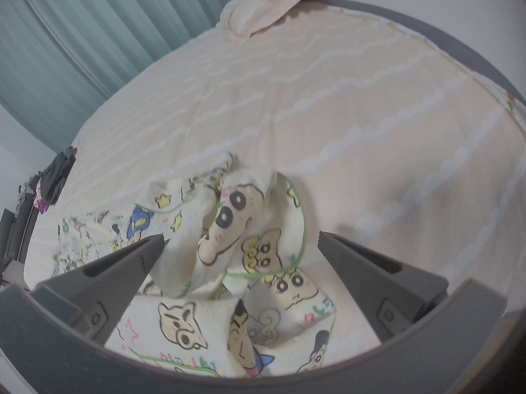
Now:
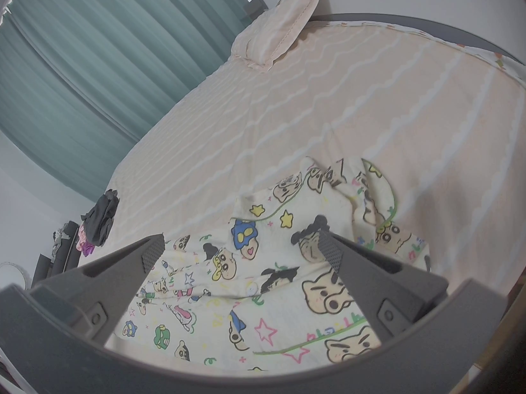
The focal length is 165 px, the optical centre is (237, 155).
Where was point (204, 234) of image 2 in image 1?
[119, 214]
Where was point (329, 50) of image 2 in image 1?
[312, 32]
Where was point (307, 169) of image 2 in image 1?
[213, 168]
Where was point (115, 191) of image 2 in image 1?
[75, 149]
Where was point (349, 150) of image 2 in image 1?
[282, 154]
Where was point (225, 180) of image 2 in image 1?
[153, 157]
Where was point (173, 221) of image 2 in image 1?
[104, 191]
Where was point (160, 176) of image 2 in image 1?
[111, 140]
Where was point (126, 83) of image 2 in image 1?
[106, 34]
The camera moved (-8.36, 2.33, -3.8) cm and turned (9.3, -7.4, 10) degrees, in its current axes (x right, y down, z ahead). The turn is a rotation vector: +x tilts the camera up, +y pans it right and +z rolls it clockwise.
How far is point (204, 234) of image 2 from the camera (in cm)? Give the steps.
Match in image 1: (119, 214)
Lens distortion: too large to triangulate
Depth by eye: about 25.9 cm
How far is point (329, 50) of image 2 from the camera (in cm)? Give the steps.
Match in image 1: (312, 32)
Lens distortion: too large to triangulate
Depth by eye: about 36.6 cm
